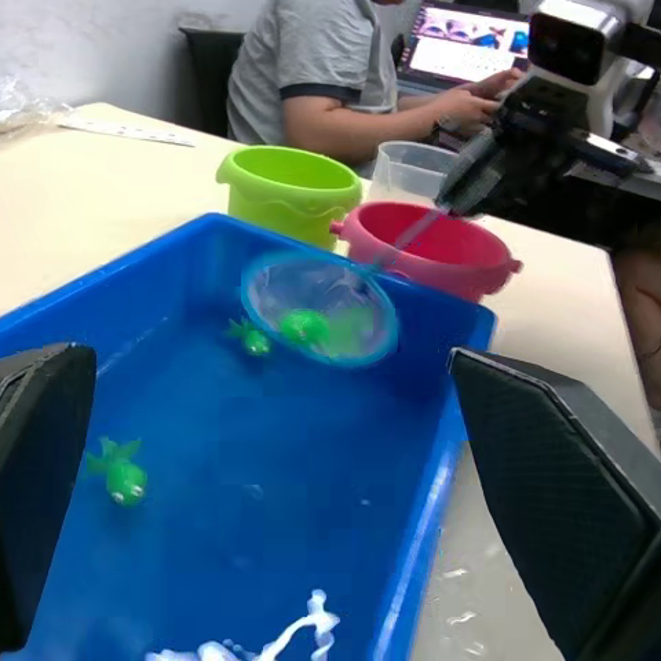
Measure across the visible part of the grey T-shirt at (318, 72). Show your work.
Physical size ≈ 28.3 cm
Opposite edges: (233, 72), (394, 72)
Apparent size = 394 − 233 = 161 px
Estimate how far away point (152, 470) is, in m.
0.238
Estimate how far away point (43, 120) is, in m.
0.663
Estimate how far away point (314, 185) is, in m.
0.431
